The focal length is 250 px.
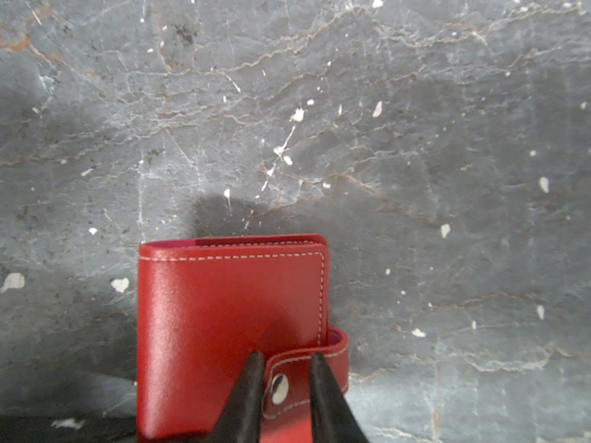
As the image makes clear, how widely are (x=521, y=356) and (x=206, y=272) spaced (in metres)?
0.151

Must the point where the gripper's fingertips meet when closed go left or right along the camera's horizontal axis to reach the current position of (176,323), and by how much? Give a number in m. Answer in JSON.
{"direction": "left", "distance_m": 0.036}

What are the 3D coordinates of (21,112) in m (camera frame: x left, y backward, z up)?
(0.129, -0.113, 0.048)

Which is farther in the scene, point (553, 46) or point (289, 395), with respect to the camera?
point (553, 46)

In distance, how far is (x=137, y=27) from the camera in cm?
11.3

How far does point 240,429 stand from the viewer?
0.059 meters

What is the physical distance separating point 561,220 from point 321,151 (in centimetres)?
11.8

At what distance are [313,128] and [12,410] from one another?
19.3 centimetres

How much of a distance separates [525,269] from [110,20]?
0.736 ft

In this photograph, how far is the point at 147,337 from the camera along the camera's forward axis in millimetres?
82

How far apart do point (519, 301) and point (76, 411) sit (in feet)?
0.718

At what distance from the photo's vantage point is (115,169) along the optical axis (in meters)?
0.115

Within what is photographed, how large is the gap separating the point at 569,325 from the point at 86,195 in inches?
9.35

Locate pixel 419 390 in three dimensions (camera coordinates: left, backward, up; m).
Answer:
(-0.060, -0.122, -0.077)

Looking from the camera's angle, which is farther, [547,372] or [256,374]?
[547,372]

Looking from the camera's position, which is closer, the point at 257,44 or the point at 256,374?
the point at 256,374

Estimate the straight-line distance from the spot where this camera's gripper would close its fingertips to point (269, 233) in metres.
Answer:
0.051

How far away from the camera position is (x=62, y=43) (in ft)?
0.370

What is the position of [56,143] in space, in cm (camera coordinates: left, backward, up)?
(11.3, -11.4, 3.5)

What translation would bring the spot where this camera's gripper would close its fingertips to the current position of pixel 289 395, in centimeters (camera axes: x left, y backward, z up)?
(-0.1, 0.6, -0.8)

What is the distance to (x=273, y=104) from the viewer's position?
0.116m

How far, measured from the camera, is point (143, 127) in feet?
0.377

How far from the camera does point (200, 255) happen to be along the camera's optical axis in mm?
84

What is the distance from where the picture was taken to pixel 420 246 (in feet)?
0.393

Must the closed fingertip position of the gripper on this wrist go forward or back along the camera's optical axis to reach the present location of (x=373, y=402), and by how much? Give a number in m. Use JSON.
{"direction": "forward", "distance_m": 0.027}
